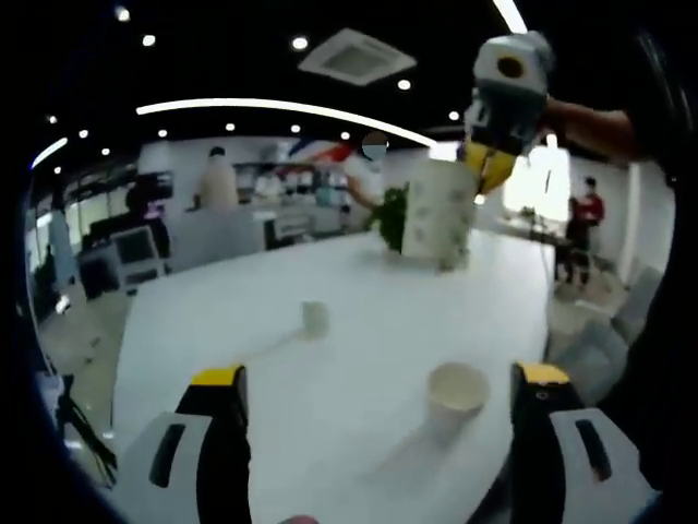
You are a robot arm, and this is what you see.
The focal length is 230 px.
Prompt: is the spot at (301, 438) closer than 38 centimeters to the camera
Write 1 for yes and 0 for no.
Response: 1

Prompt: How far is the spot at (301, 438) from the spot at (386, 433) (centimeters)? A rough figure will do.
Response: Around 11 centimeters.

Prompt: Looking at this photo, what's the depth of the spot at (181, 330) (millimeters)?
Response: The depth is 418 millimeters.

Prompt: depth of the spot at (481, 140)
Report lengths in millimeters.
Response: Estimated at 172 millimeters.

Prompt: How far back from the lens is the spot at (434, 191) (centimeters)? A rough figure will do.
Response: Approximately 17 centimeters.

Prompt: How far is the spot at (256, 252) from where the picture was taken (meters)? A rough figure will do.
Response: That's 1.14 meters.

